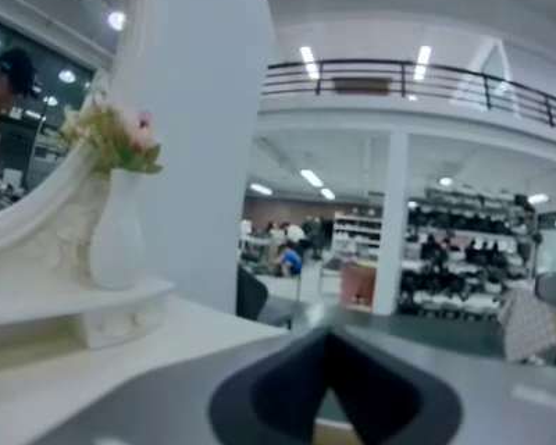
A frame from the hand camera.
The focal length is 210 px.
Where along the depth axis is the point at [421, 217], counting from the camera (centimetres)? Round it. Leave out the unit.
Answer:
215
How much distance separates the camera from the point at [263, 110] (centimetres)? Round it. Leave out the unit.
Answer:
297
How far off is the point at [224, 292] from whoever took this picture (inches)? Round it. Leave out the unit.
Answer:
34
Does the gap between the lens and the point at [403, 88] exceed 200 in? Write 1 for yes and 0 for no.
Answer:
0
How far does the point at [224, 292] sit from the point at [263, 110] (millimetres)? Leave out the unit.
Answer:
2879
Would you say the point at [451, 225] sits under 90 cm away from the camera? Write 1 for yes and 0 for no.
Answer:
0
